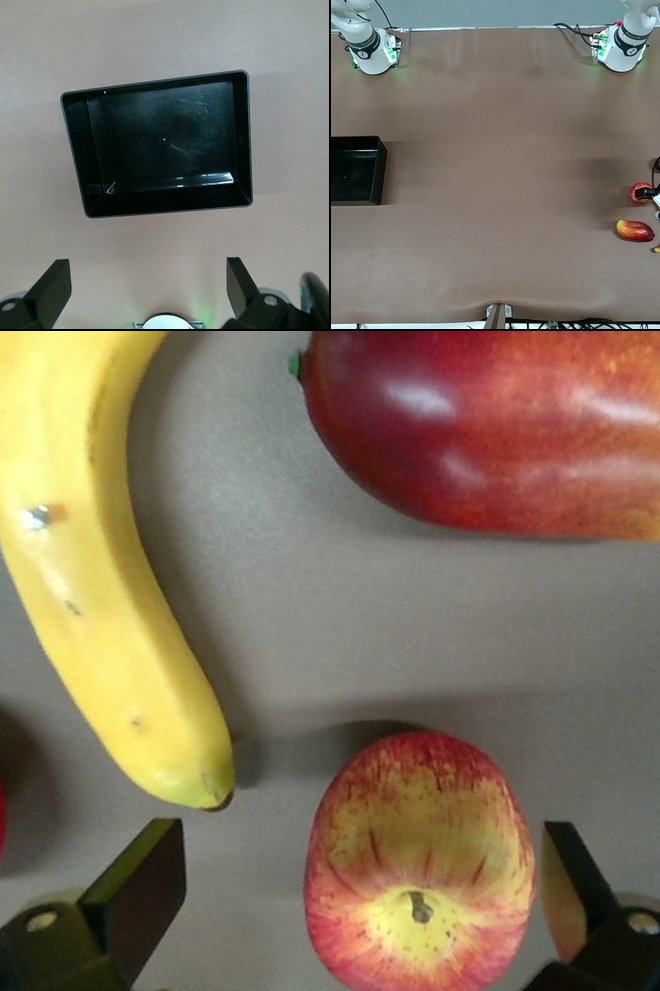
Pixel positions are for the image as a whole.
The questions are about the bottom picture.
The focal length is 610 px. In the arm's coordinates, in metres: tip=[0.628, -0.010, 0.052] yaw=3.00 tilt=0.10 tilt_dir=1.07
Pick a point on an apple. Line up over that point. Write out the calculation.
Apple: at (420, 861)
Spot straight below the gripper: (363, 854)
Error right in the picture ~ 0.015 m
Error up in the picture ~ 0.001 m
Picture right, in the arm's axes = (cos(yaw), sin(yaw)) = (cos(3.00), sin(3.00)) = (-0.990, 0.141)
Picture up, in the arm's axes = (-sin(yaw), cos(yaw)) = (-0.141, -0.990)
Move = error right * picture right + error up * picture up = 0.015 * (-0.990, 0.141) + 0.001 * (-0.141, -0.990) = (-0.015, 0.001) m
Goal = tip + move = (0.628, -0.010) + (-0.015, 0.001) = (0.613, -0.009) m
Length of the move = sqrt((-0.015)**2 + 0.001**2) = 0.015 m
Lined up already (within 0.02 m)? 0.015 < 0.02, so yes
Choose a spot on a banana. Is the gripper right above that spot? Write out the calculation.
Banana: at (91, 525)
Spot straight below the gripper: (363, 854)
Error right in the picture ~ -0.077 m
Error up in the picture ~ 0.090 m
Picture right, in the arm's axes = (cos(yaw), sin(yaw)) = (cos(3.00), sin(3.00)) = (-0.990, 0.141)
Picture up, in the arm's axes = (-sin(yaw), cos(yaw)) = (-0.141, -0.990)
Move = error right * picture right + error up * picture up = -0.077 * (-0.990, 0.141) + 0.090 * (-0.141, -0.990) = (0.064, -0.100) m
Goal = tip + move = (0.628, -0.010) + (0.064, -0.100) = (0.692, -0.110) m
Length of the move = sqrt(0.064**2 + (-0.100)**2) = 0.119 m
Lined up (within 0.02 m)? 0.119 >= 0.02, so no
